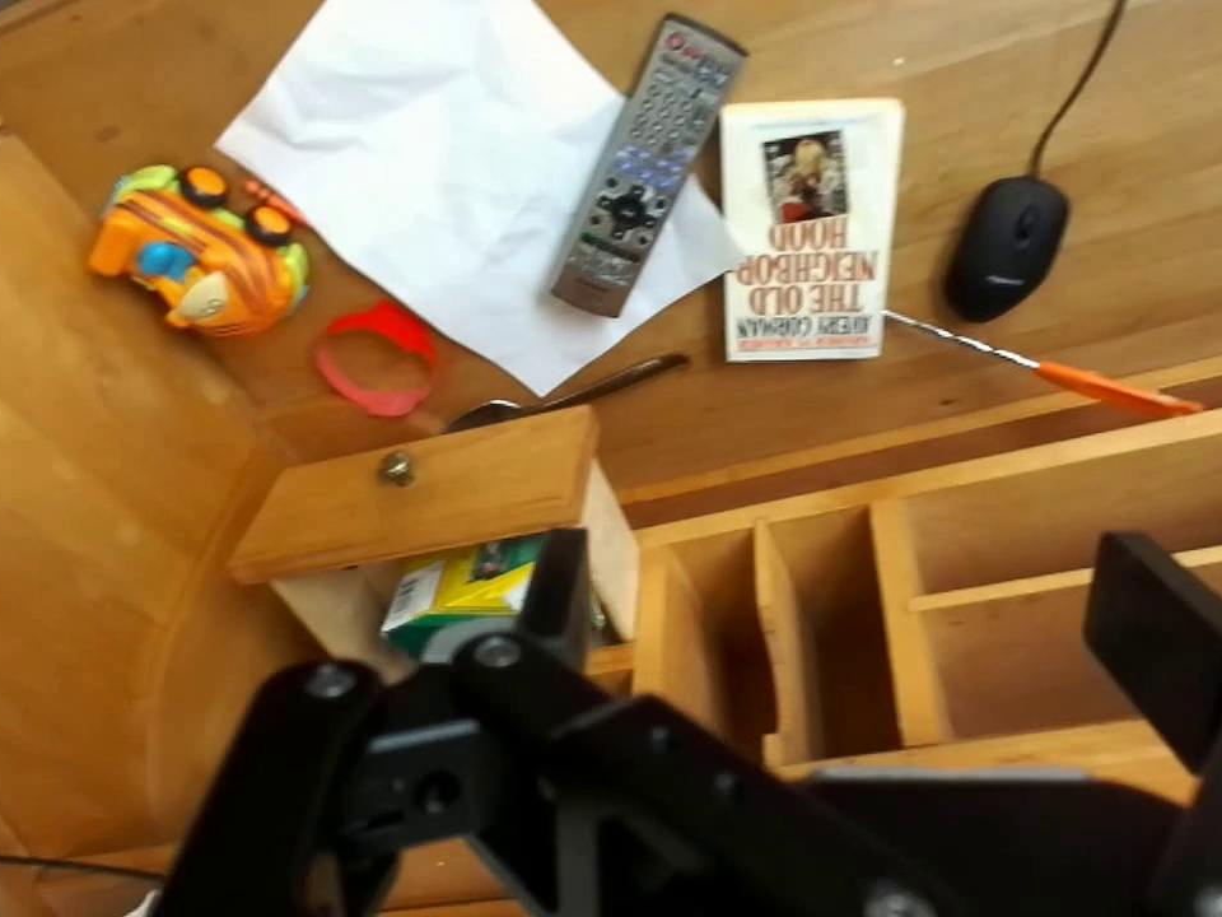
[request] Which is physically smaller: the book, or the black mouse?
[reply] The black mouse.
[request] The book is the destination. Which way should the black mouse be pushed: left or right?
[reply] Left.
[request] Picture-wise, is the black mouse up or down from the remote?
[reply] Down.
[request] To get to the black mouse, must the remote move right or left in the picture?
[reply] Right.
